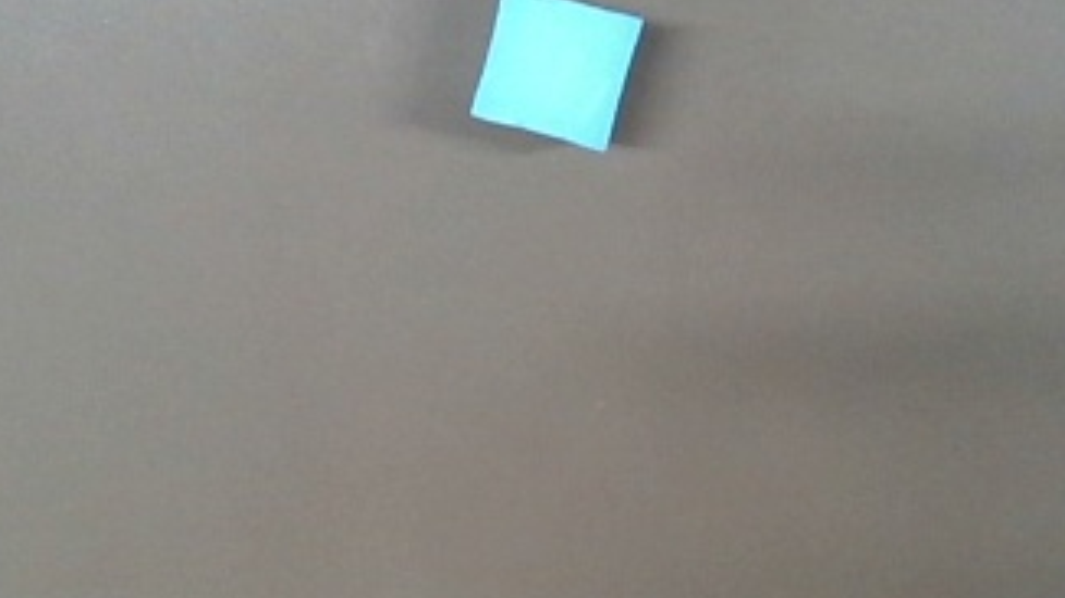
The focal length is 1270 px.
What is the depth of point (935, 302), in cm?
61.3
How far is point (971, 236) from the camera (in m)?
0.606
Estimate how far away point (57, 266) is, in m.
0.620
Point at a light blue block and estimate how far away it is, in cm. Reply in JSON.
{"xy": [560, 57], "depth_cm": 54.1}
